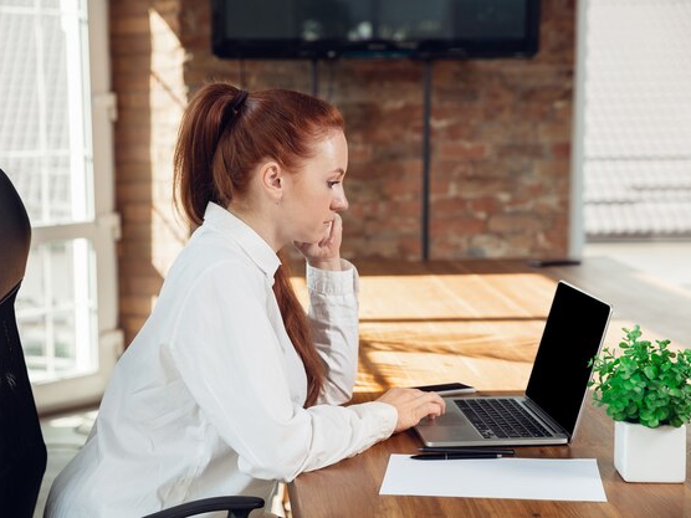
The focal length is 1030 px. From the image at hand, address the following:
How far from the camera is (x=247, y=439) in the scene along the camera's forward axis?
4.71 feet

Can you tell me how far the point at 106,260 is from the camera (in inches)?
189

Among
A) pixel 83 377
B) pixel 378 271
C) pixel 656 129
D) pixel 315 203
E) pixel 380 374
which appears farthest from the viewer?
pixel 656 129

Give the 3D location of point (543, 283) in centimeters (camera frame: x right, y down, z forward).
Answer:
(61, 8, 319)

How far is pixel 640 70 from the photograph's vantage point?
19.7 feet

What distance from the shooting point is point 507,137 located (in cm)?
512

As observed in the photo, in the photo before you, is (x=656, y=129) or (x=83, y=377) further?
(x=656, y=129)

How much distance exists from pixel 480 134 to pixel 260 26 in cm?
123

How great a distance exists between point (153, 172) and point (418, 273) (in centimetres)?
187

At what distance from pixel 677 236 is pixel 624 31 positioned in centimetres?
171

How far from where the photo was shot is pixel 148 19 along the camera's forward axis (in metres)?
4.77

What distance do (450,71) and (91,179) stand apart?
1789 mm

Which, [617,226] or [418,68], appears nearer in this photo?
[418,68]

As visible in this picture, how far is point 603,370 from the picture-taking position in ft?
4.77

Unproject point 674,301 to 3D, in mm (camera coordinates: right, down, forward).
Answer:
(919, 118, 2901)

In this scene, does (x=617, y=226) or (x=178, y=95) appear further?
(x=617, y=226)

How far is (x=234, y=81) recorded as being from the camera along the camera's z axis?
4.89 meters

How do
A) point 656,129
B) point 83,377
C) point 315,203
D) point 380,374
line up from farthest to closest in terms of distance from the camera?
point 656,129
point 83,377
point 380,374
point 315,203

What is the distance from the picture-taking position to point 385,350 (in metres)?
2.36

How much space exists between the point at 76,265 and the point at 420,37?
74.4 inches

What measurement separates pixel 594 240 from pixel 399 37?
311cm

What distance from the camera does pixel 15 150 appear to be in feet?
14.6

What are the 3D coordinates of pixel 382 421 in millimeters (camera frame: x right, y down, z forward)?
(57, 254, 1613)
